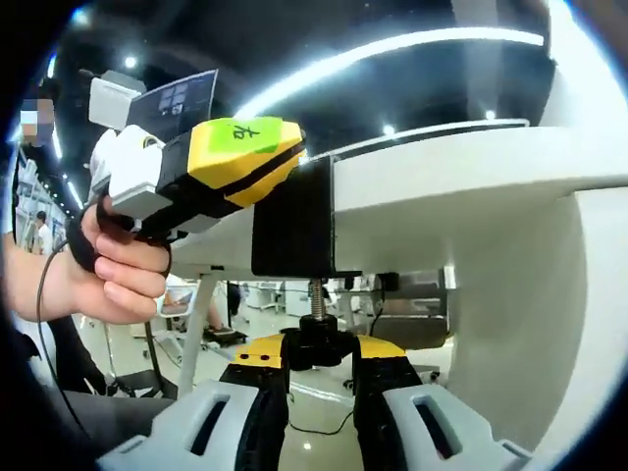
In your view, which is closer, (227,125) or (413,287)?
(227,125)

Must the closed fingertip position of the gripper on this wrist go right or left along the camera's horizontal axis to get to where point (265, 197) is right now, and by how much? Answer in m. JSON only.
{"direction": "left", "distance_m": 0.043}

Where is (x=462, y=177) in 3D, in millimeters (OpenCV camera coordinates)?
(50, -22, 61)

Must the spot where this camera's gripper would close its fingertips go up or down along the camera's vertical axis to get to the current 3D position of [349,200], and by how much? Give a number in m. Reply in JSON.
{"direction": "up", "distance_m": 0.070}

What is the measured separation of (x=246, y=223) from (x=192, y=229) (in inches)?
1.60

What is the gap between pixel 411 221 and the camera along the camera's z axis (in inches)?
3.57

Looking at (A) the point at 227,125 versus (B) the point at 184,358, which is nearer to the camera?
(A) the point at 227,125

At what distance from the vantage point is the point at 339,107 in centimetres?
243.5

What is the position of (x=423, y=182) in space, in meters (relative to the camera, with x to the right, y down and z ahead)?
(0.037, -0.020, 0.069)

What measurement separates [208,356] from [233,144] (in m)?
1.771

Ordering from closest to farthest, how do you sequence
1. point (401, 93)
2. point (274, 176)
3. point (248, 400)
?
point (248, 400)
point (274, 176)
point (401, 93)

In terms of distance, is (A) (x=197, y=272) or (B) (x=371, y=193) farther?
(A) (x=197, y=272)

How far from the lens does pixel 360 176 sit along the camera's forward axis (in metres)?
0.083

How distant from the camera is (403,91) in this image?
206.6 centimetres

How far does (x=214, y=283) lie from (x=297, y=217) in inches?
26.67

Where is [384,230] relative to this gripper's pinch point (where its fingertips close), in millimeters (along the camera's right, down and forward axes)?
(20, -59, -23)

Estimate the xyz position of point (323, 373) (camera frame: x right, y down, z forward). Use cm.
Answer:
(-0.5, 91.5, 117.1)

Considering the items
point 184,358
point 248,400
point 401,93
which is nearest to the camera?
point 248,400

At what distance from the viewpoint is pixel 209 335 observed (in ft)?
5.034

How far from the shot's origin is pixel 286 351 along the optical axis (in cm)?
9.1

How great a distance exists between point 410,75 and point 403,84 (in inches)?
7.34

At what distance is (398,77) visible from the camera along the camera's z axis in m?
1.849

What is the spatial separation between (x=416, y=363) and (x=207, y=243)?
4.592ft

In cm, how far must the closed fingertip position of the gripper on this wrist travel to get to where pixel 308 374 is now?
135.4

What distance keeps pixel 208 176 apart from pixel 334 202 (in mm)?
55

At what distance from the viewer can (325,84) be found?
2.059 metres

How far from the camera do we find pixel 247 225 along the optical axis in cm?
12.9
